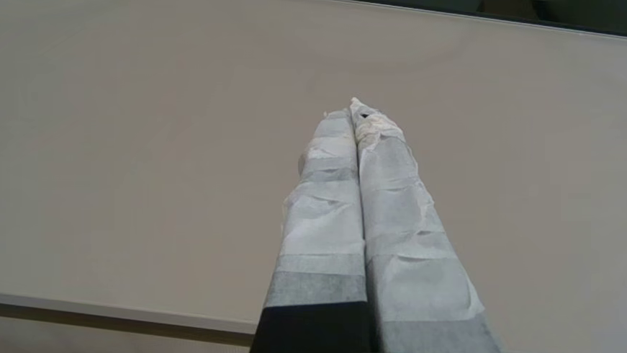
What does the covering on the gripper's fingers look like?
Wrinkled, whitish-grey tape-like wrapping

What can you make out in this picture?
Wrapped gripper fingers, a beige surface, a dark area

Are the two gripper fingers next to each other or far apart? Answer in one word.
Next

Compute the depth of the point at (167, 107) in camera coordinates. In metres, please. Roughly is fine. Digits only.
0.30

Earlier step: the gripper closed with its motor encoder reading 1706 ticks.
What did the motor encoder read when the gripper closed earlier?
1706 ticks

